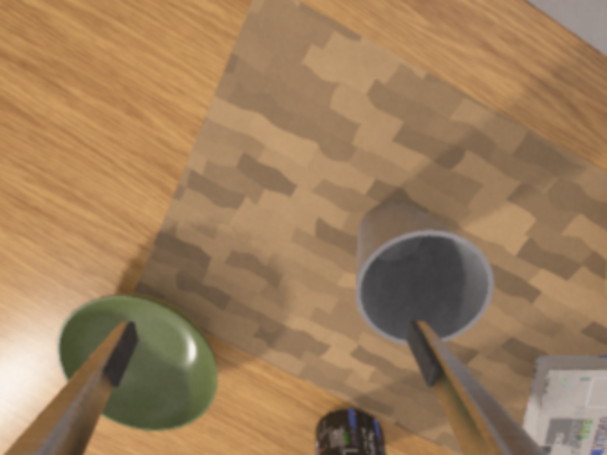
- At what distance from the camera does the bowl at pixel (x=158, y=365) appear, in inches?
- 15.5 inches, roughly.
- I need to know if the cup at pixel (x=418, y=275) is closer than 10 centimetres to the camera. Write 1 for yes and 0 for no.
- 0
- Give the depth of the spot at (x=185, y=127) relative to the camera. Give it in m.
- Close to 0.310 metres.
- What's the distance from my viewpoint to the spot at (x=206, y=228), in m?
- I'd estimate 0.340 metres.
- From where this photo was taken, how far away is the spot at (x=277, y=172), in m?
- It's roughly 0.321 metres from the lens.
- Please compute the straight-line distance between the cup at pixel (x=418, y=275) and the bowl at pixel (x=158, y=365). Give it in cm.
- Approximately 28.8 centimetres.
